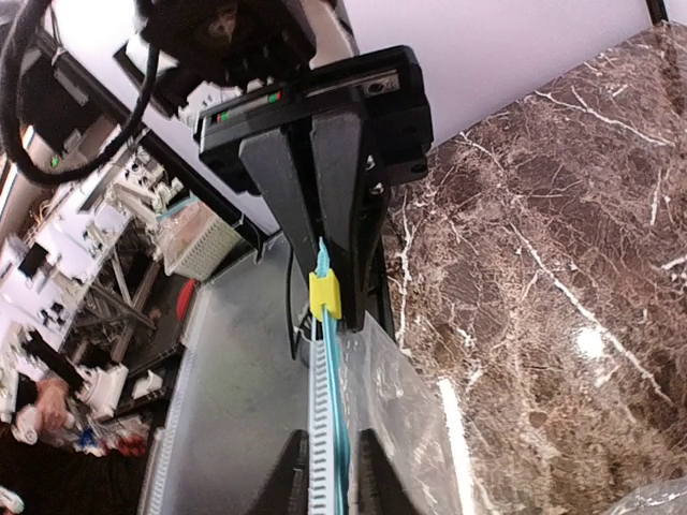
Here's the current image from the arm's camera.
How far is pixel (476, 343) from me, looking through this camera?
Its depth is about 35.0 cm.

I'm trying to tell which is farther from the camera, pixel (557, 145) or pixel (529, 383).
Pixel (557, 145), by depth.

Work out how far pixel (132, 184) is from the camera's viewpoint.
Estimated at 114.7 cm.

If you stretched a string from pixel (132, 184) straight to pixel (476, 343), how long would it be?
Straight line: 121.9 cm.

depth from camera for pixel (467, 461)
It's roughly 27.8 cm from the lens.

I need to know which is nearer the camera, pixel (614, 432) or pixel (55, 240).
Pixel (614, 432) is closer to the camera.

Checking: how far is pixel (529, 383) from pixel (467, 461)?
roughly 9.0 cm

